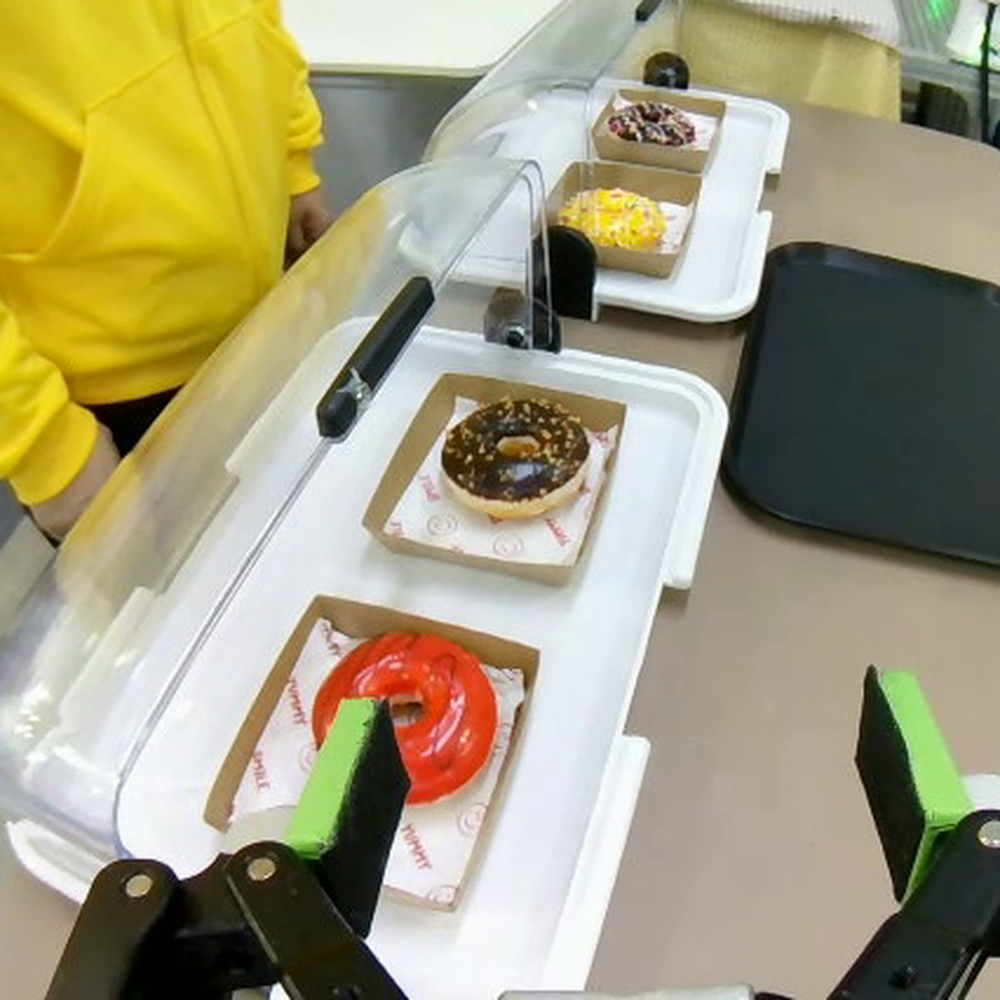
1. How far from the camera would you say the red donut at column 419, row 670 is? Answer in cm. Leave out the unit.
40.7
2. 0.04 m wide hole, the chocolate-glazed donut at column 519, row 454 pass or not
No
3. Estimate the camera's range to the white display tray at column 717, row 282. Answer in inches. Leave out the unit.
27.7
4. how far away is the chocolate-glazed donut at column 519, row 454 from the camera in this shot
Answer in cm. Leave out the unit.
53.0
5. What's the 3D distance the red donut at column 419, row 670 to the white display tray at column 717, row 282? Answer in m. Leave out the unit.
0.442
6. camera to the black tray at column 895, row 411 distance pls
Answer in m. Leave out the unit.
0.610
